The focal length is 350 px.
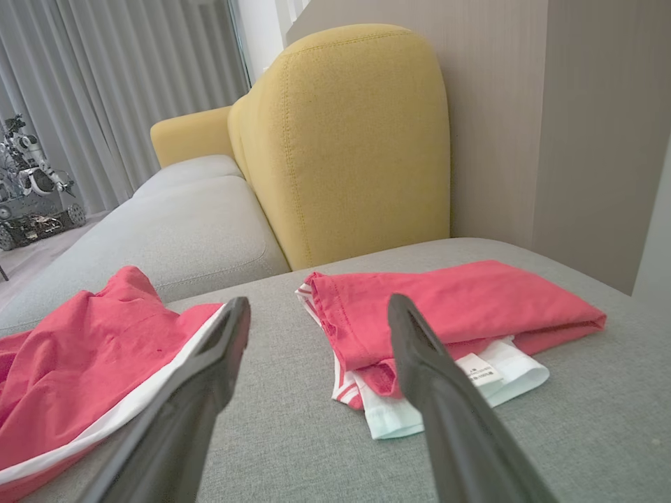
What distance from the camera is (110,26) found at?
300.1 cm

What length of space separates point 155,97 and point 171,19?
683 mm

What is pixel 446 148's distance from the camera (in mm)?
616

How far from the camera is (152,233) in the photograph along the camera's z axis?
79.2 centimetres

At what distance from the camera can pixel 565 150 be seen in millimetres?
499

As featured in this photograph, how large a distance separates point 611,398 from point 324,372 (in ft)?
0.63

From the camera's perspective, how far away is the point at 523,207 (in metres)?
0.54

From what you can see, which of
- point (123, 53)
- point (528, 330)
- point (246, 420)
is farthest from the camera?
point (123, 53)

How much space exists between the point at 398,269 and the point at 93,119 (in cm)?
382.1

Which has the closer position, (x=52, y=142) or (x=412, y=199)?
(x=412, y=199)

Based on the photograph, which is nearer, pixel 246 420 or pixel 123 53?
pixel 246 420

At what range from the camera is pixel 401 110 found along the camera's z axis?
0.57 metres

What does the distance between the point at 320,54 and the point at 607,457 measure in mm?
559

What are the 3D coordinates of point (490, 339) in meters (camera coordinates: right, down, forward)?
(0.116, 0.066, 0.260)

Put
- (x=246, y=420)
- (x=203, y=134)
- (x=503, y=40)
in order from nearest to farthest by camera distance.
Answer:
(x=246, y=420)
(x=503, y=40)
(x=203, y=134)

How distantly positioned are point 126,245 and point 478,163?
2.381 ft

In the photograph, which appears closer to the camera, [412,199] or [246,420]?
[246,420]

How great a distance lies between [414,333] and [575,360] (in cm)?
23.2

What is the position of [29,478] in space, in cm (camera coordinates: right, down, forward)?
(-19.3, 14.2, 18.7)

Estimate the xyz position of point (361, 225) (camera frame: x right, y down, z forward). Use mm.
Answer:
(44, -45, 616)

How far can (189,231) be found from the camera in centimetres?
77.0

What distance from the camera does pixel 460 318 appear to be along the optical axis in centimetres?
26.4

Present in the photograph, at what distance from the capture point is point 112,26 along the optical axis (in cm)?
301.1
